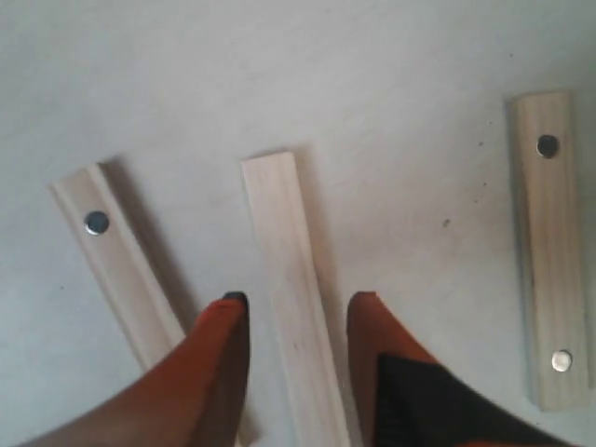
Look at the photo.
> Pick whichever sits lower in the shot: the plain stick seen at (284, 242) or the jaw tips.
The jaw tips
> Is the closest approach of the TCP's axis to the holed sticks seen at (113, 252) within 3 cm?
No
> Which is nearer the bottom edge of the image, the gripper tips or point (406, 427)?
Point (406, 427)
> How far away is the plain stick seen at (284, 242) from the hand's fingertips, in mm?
41
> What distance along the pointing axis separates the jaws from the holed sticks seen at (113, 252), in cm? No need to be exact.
4
